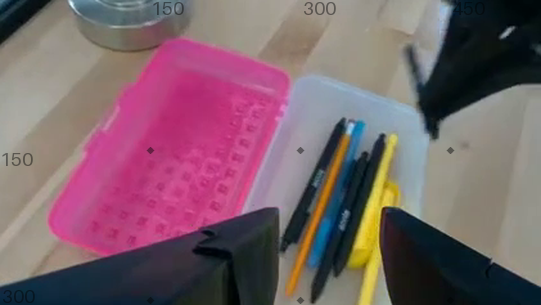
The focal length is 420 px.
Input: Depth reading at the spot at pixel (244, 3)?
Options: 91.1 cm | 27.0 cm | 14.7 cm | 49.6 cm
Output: 49.6 cm
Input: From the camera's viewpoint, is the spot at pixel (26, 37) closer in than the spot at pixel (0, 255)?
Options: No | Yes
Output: No
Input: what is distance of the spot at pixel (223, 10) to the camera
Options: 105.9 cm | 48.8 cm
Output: 48.8 cm
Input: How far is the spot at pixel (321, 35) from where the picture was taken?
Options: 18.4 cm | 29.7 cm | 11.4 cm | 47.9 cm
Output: 47.9 cm
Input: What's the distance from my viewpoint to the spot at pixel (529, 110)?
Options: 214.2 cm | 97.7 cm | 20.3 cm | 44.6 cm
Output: 44.6 cm
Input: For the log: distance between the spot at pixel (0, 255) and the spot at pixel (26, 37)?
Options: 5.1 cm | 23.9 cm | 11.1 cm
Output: 23.9 cm
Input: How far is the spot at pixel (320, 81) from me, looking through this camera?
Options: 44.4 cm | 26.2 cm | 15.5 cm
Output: 44.4 cm
